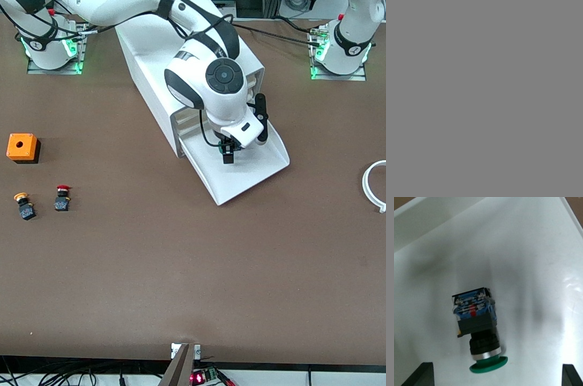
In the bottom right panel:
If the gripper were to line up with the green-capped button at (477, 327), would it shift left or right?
The green-capped button at (477, 327) lies to the gripper's left.
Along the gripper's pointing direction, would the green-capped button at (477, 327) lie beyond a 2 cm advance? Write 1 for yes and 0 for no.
1
